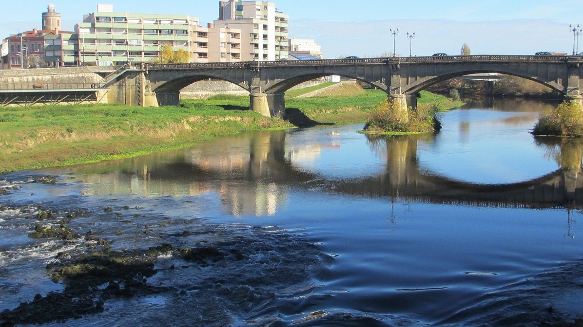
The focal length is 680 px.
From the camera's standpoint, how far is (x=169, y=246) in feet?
76.7

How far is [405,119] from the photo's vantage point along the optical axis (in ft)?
223

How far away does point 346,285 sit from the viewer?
19878mm

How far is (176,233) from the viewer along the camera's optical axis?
26007mm

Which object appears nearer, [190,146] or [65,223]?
[65,223]

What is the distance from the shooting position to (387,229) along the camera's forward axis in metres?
27.4

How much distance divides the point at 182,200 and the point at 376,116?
130ft

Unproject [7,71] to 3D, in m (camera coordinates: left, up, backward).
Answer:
(31.47, 10.18, -76.51)

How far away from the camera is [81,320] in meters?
17.2

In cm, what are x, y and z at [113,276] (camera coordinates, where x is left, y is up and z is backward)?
(523, -333, -2031)

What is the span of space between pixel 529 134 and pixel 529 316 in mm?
51754

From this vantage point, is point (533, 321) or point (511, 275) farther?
point (511, 275)

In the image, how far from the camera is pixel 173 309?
1775 centimetres

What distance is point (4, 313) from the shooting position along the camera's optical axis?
57.4ft

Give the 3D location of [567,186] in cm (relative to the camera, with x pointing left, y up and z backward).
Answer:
(-1553, -130, -3777)

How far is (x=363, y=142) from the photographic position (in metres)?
61.3

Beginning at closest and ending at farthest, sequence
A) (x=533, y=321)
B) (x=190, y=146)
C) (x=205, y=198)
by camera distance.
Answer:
(x=533, y=321), (x=205, y=198), (x=190, y=146)

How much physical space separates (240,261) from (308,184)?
16.8 meters

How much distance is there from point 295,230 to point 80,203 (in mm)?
10984

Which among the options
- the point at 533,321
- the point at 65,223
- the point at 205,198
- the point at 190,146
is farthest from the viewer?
the point at 190,146

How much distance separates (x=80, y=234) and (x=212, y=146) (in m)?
31.9

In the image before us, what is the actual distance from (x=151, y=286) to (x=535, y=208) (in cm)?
2008

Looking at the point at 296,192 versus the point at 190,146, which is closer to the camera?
the point at 296,192
